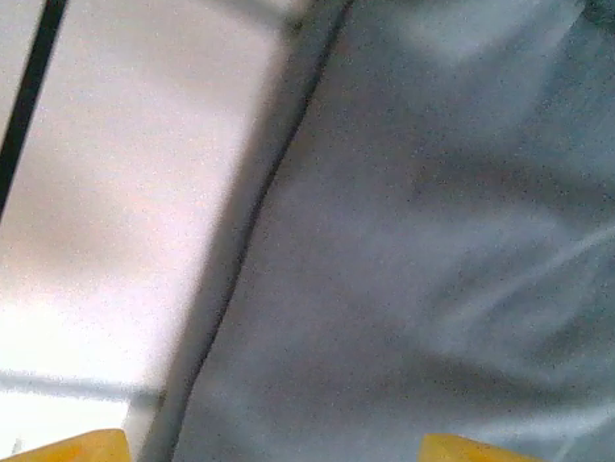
Q: please estimate depth for the spot at (8,17)
Report lengths in centimeters.
A: 9.4 centimeters
Q: Compare the depth of the spot at (598,387) and the spot at (260,207); which is closer to the camera?
A: The spot at (260,207)
Q: Does the spot at (336,224) appear deeper in the image than the spot at (494,349)?
A: Nope
Q: Distance of the spot at (318,29) from the lens? Report lengths in centimeters.
A: 12.3 centimeters
Q: What's the z-distance of the spot at (415,145) from the camera? Report lengths in centimeters.
A: 14.6 centimeters
Q: For the log: distance between the spot at (336,224) and the spot at (598,387)? Report lengths in centimeters.
A: 15.3 centimeters
